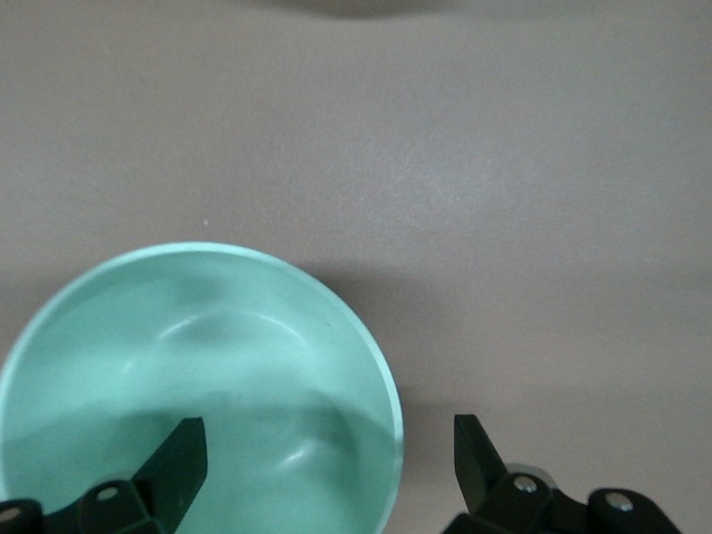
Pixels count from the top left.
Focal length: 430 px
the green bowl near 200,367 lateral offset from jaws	5.7 centimetres left
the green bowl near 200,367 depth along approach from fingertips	2.4 centimetres
